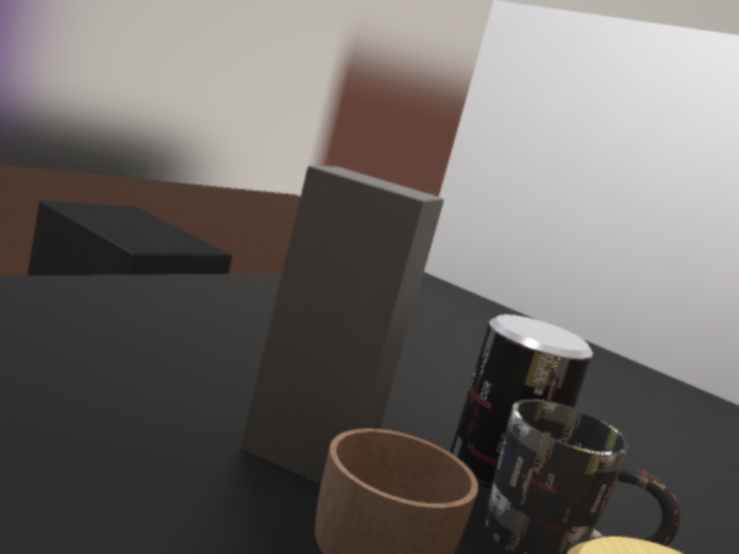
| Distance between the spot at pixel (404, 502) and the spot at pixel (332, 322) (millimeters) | 125 mm |
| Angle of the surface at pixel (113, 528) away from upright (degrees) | 90 deg |
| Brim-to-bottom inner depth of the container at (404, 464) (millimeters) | 46 mm |
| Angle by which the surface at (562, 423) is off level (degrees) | 88 deg |
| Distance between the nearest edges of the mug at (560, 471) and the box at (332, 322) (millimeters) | 77 mm |
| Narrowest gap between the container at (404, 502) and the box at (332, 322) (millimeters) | 9 mm |
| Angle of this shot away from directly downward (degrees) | 77 deg |
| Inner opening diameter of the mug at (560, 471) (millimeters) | 66 mm |
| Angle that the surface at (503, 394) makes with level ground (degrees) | 90 deg |
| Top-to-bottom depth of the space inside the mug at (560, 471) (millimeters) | 73 mm |
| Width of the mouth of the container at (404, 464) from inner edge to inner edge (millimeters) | 76 mm |
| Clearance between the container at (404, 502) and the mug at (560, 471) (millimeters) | 35 mm |
